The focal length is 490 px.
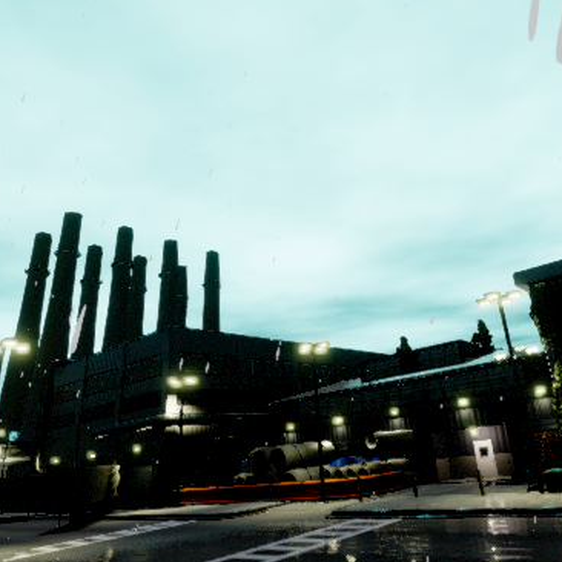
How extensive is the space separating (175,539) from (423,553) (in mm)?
14331

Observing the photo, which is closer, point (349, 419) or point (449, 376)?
point (449, 376)

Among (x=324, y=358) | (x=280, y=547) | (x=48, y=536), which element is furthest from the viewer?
(x=324, y=358)

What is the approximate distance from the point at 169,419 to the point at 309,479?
13872 millimetres

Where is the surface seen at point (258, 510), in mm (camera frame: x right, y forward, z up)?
(-1018, 33303, -14331)

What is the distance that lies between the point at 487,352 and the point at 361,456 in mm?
14761

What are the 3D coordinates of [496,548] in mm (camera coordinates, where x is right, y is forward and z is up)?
(6605, 14870, -8035)

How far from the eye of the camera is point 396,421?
40223 mm

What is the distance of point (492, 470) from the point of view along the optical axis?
35880mm

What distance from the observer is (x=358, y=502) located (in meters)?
28.9

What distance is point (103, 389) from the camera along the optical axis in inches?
2200

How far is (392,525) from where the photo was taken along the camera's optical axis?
21.5 meters

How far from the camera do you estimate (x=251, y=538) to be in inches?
919

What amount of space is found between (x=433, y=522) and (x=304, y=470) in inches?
732

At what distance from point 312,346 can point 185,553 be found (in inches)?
648

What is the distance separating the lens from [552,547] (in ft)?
46.2

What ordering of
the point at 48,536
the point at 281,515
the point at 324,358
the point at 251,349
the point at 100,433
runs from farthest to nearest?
the point at 324,358 > the point at 251,349 > the point at 100,433 > the point at 48,536 > the point at 281,515

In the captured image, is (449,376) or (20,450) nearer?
(449,376)

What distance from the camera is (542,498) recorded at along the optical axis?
2172 cm

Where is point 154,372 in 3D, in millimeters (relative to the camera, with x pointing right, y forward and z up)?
(-11368, 49927, -8349)

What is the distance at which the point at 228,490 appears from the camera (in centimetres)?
4001

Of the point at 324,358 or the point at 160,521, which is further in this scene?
the point at 324,358

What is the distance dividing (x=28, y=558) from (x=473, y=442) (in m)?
28.4
